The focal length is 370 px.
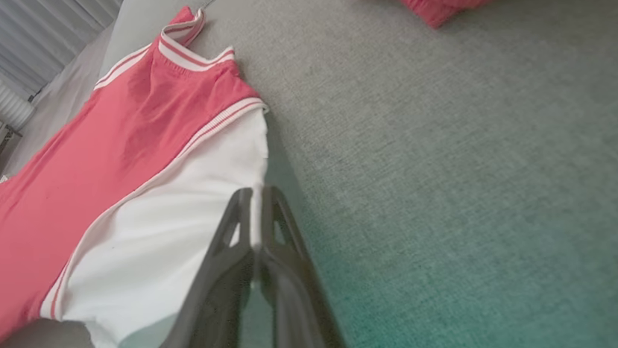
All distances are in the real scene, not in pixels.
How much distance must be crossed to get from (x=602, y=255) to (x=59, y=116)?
279.8 centimetres

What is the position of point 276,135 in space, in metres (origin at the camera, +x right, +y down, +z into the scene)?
(-0.017, -0.020, 0.190)

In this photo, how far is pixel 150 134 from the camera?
0.774ft

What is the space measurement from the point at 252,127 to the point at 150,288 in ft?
0.28

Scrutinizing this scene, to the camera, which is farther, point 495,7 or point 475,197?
point 495,7

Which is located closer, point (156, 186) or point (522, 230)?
point (522, 230)

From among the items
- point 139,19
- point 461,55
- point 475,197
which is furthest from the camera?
point 139,19

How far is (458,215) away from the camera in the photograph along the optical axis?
130 mm

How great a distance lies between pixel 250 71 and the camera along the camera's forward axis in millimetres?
238

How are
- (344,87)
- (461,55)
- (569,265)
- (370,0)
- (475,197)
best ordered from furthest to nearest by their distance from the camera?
(370,0), (344,87), (461,55), (475,197), (569,265)

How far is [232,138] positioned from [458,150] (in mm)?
98

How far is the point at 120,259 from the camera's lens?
155 millimetres

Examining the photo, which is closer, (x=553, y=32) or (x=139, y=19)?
(x=553, y=32)

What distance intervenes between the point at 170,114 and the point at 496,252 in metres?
0.20

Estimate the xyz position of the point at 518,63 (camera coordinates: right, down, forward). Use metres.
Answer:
(0.078, -0.042, 0.149)

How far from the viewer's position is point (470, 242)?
0.12 m

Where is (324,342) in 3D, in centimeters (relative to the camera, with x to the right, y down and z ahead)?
(0.2, 2.8, 6.2)

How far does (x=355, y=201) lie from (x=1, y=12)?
164.31 inches

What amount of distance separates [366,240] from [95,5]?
3908 millimetres

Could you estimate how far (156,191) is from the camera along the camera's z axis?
0.17m

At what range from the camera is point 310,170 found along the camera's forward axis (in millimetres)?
168

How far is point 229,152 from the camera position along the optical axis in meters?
0.17

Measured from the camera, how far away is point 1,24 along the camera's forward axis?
9.655 ft
